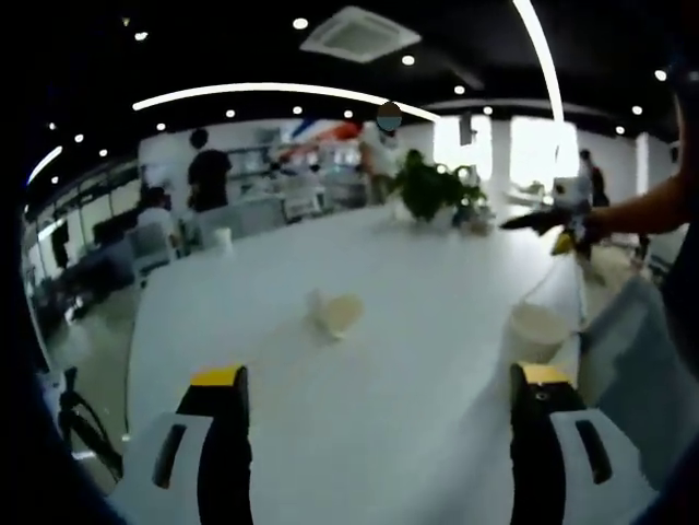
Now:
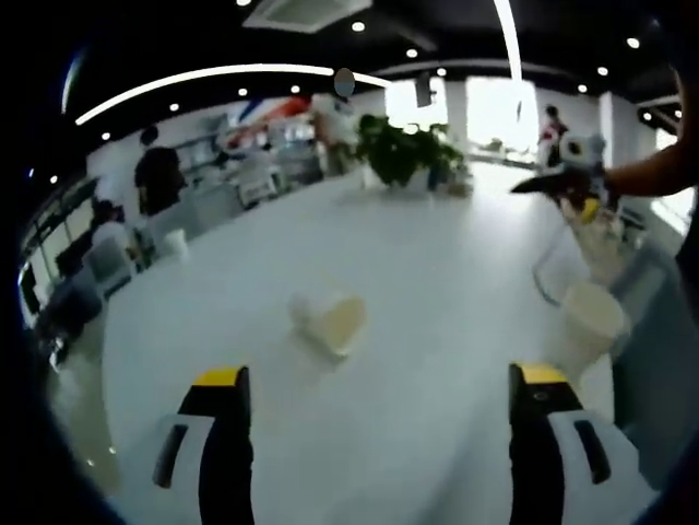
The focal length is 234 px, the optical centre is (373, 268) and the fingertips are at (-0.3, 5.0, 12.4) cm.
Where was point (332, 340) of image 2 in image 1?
[333, 326]
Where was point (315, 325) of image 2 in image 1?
[323, 312]
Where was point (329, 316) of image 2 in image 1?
[333, 307]
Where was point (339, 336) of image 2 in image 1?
[339, 323]
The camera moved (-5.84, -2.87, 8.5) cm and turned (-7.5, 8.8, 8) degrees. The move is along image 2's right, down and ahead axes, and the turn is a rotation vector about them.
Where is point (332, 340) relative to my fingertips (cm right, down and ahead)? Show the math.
Same point in image 1: (333, 326)
Lens distortion: small
Without the rotation = (333, 326) rotated by (7.5, -8.8, -8) degrees = (303, 303)
Shift in y = 303 − 340 = -37 px
Pixels from centre = 303 − 268 = 35 px
Depth = (focal length × move down − pixels from centre × move ahead) ÷ shift = (234 × (-2.87) − 35 × 8.5) ÷ (-37) = (-671.58 − 297.5) ÷ (-37) = -969.08 ÷ (-37) = 26.2 cm
Right of the camera ≈ -4.8 cm
Down from the camera ≈ 8.5 cm
From the fingertips = (right, down, depth) − fingertips = (-4.8, 8.5, 26.2) − (-0.3, 5.0, 12.4) = (-4.5, 3.5, 13.8) cm
Would closing now pinch that exact spot? no
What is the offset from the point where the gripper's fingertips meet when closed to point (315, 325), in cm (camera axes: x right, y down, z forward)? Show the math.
Same point in image 1: (323, 312)
Lens distortion: small
Without the rotation = (323, 312) rotated by (7.5, -8.8, -8) degrees = (290, 291)
Shift in y = 291 − 325 = -34 px
Pixels from centre = 291 − 268 = 23 px
Depth = (focal length × move down − pixels from centre × move ahead) ÷ shift = (234 × (-2.87) − 23 × 8.5) ÷ (-34) = (-671.58 − 195.5) ÷ (-34) = -867.08 ÷ (-34) = 25.5 cm
Right of the camera ≈ -6.7 cm
Down from the camera ≈ 6.5 cm
From the fingertips = (right, down, depth) − fingertips = (-6.7, 6.5, 25.5) − (-0.3, 5.0, 12.4) = (-6.4, 1.5, 13.1) cm
Would closing now pinch that exact spot? no
